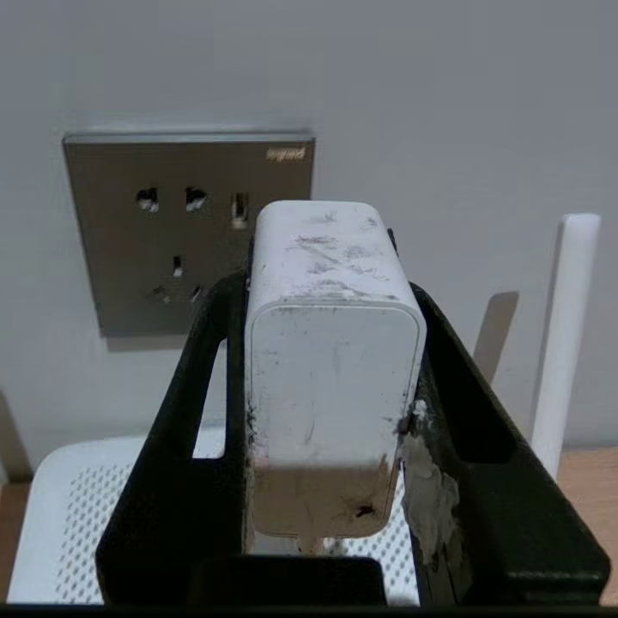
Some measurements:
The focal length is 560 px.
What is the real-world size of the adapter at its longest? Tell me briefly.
Around 0.069 m, longest side.
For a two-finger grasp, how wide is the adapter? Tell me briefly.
Around 0.029 m, I'd say.
